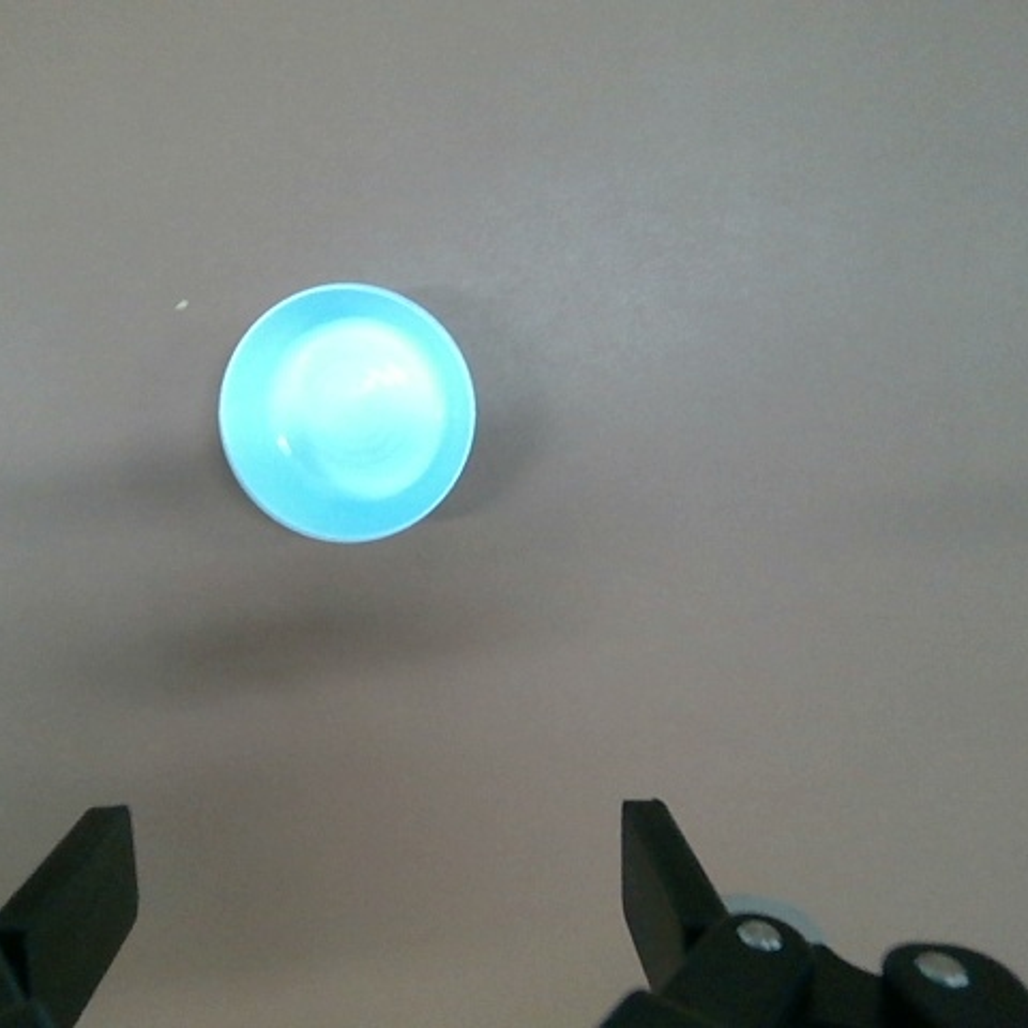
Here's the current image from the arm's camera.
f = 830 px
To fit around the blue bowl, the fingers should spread 0.123 meters.
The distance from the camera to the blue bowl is 0.428 meters.
